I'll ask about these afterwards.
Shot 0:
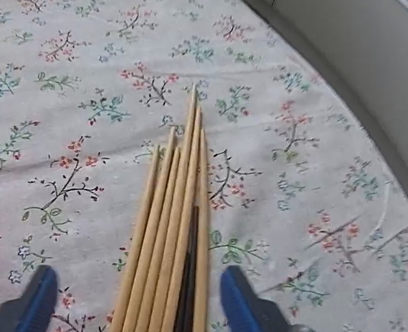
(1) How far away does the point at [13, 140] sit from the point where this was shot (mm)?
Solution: 217
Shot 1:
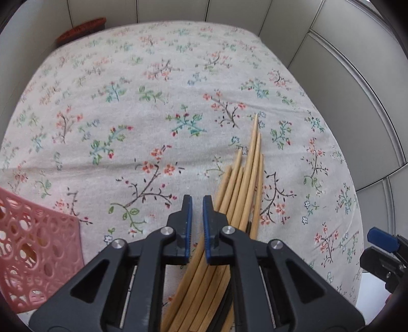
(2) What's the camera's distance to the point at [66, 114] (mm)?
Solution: 144
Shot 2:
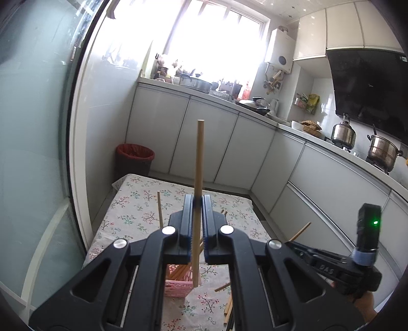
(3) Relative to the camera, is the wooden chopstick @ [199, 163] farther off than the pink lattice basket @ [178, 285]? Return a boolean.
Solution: False
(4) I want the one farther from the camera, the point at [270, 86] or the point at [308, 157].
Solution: point at [270, 86]
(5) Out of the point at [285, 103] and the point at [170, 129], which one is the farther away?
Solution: point at [285, 103]
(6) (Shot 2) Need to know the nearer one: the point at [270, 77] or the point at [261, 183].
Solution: point at [261, 183]
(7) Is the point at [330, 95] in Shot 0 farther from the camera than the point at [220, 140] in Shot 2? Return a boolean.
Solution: False
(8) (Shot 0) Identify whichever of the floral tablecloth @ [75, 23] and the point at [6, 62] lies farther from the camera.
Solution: floral tablecloth @ [75, 23]
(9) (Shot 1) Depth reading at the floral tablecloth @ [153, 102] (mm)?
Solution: 165
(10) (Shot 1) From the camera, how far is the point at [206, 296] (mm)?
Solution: 90
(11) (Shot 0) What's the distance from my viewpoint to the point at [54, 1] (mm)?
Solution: 331
